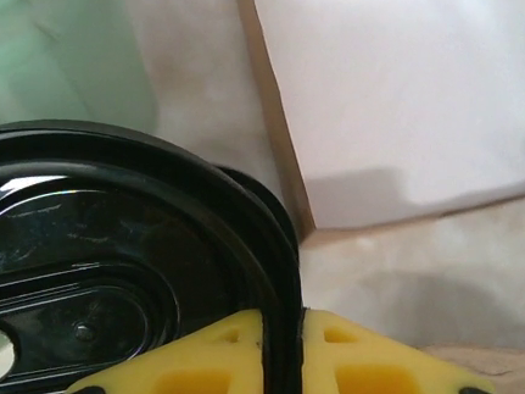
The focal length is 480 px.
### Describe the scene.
Two yellow gripper fingers hold the edge of a shiny black rounded object on the left. A white-topped, box-like item with brown sides lies at the upper right, and something pale green is in the upper left corner. They are all on or above a pale surface.

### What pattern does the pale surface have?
Faint, cloudy beige mottling

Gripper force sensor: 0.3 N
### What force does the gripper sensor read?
0.3 N

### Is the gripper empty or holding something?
The gripper is holding something by its rim.

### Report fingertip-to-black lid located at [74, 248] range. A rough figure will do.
44 mm

